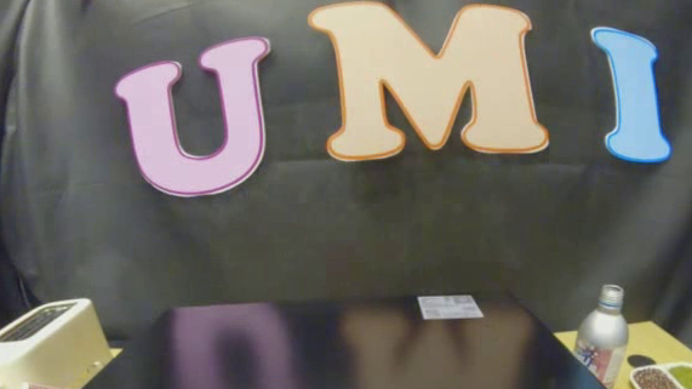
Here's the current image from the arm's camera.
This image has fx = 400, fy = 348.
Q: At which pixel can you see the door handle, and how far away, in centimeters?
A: I can't tell, because I don't see any door handle.
